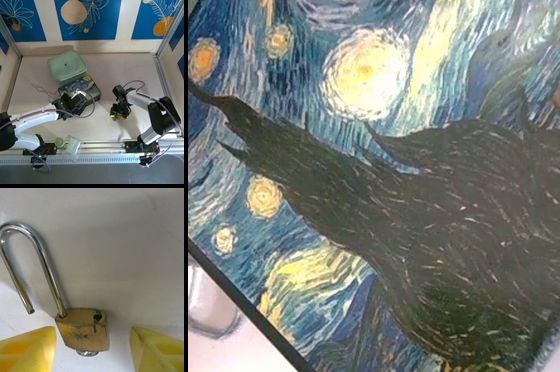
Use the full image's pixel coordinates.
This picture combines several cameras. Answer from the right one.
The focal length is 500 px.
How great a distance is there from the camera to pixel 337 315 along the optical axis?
0.15 meters

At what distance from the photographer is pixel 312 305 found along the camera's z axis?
0.16 m

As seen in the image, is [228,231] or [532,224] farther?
[228,231]

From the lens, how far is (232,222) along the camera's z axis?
176mm

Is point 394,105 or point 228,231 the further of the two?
point 228,231

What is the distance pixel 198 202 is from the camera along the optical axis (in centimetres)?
18.5

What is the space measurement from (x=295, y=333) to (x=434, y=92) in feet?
0.28

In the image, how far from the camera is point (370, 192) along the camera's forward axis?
15.1 cm

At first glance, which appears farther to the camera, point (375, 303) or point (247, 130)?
point (247, 130)

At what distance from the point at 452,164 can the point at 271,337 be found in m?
0.08

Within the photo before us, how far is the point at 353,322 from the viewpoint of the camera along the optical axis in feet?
0.49

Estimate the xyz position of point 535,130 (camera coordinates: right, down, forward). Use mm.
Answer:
(43, -15, 129)

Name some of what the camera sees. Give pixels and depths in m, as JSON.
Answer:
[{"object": "Starry-Night box", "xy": [459, 94], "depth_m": 0.140}]

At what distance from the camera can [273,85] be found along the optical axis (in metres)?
0.17

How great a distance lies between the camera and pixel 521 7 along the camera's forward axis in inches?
5.27

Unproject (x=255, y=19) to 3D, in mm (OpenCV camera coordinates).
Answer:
(-44, -61, 182)

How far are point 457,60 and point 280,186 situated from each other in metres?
0.07

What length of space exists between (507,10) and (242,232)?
4.39 inches
